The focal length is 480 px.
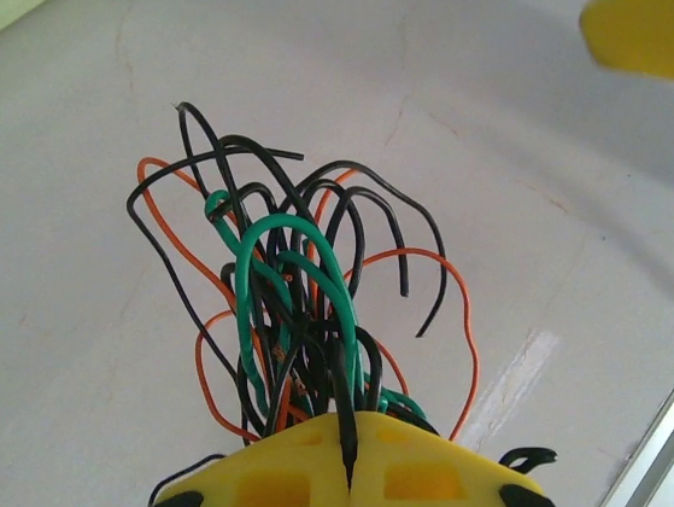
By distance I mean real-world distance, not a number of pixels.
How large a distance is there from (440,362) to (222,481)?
19.9cm

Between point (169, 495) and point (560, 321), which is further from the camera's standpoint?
point (560, 321)

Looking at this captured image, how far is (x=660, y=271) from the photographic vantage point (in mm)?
283

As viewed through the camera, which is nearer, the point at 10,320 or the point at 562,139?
the point at 10,320

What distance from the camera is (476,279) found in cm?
26.6

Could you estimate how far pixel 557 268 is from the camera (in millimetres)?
274

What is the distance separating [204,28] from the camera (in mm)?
279

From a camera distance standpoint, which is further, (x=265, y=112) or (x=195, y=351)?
(x=265, y=112)

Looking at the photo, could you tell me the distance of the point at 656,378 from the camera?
0.875 feet

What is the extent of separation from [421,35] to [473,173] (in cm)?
9.5

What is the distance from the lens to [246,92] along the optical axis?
27.3cm

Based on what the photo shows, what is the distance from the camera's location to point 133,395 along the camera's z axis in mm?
227

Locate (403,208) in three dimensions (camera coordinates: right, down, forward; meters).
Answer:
(0.038, -0.026, 0.270)

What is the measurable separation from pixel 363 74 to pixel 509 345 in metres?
0.18

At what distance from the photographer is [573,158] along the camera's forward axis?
0.29m

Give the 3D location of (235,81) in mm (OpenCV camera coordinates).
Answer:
(-58, -98, 273)

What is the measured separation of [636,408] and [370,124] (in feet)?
0.73

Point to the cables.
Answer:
[283,286]
